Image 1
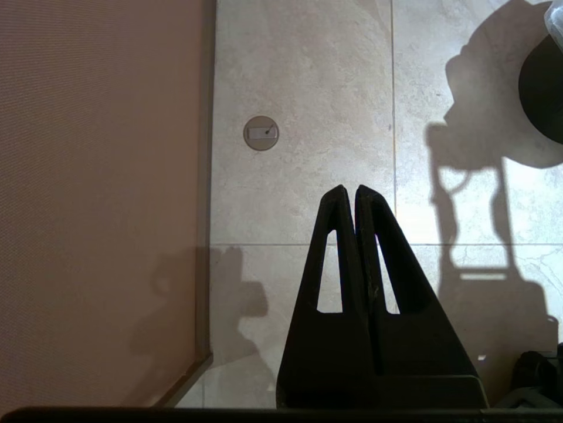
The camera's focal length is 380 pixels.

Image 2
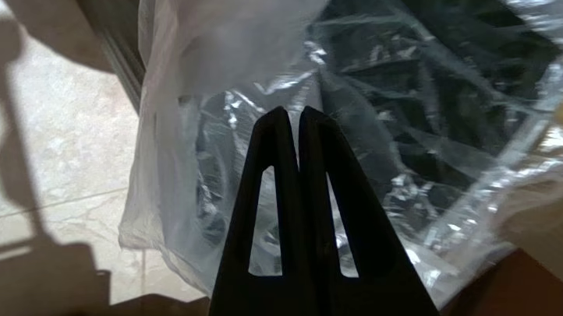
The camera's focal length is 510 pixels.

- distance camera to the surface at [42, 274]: 544 millimeters
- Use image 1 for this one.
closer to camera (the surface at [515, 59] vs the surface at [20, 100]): the surface at [20, 100]
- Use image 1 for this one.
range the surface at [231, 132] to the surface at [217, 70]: 110 millimeters
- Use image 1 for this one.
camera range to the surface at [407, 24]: 650 millimeters
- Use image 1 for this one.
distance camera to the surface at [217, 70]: 658 millimeters
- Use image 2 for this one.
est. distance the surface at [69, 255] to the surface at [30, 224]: 68 millimeters
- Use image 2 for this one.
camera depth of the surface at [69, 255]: 552 millimeters
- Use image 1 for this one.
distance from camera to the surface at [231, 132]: 646 millimeters
